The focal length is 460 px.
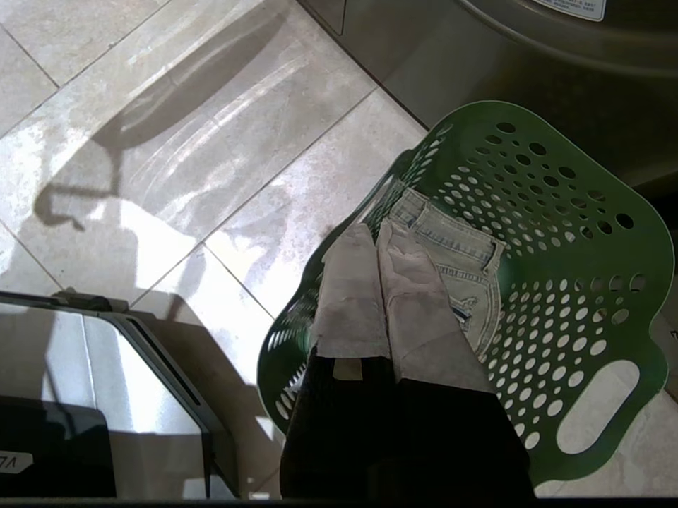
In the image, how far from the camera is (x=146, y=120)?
725 millimetres

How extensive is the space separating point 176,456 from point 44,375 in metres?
0.152

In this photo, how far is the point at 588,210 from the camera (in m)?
0.499

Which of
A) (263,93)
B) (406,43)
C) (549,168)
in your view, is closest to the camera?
(549,168)

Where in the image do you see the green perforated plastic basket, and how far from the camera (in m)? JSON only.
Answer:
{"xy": [590, 233], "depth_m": 0.527}

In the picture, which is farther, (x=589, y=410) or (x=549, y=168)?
(x=589, y=410)

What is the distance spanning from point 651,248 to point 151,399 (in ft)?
1.709

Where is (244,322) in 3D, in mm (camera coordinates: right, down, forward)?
(-147, 106, 705)

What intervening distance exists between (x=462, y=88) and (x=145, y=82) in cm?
49.5

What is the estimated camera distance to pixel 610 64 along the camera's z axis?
1.355ft

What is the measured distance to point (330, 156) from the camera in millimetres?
739

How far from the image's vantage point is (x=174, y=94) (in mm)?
732

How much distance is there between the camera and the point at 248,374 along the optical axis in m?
0.701

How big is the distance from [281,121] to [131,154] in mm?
243

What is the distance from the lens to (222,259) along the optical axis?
2.336 ft

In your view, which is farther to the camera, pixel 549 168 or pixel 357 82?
pixel 357 82

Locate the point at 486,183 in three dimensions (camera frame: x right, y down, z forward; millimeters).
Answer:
(190, -91, 590)

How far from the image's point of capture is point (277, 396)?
424mm

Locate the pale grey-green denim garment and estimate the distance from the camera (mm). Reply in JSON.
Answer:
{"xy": [460, 271], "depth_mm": 646}
